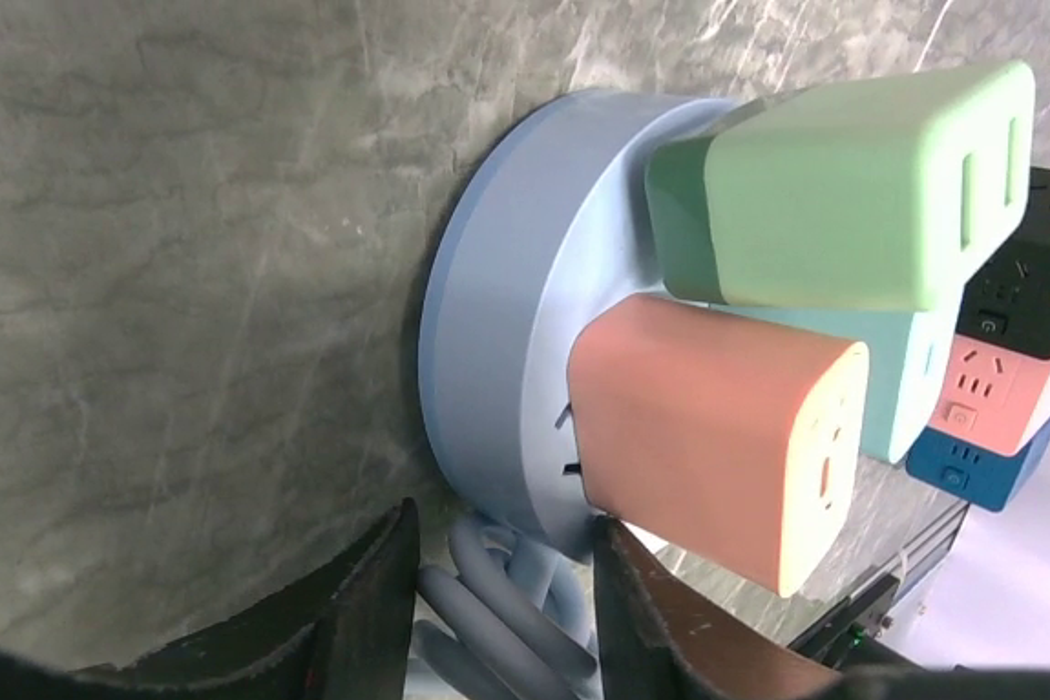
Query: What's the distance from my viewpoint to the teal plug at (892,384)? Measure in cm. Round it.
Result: 13 cm
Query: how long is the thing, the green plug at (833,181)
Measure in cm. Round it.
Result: 6 cm
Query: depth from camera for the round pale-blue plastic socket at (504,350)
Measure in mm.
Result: 123 mm
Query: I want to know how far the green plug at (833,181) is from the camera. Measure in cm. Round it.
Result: 10 cm
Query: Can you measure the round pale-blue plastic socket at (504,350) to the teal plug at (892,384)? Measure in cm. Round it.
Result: 7 cm
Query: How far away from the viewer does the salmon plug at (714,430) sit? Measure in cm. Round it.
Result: 11 cm
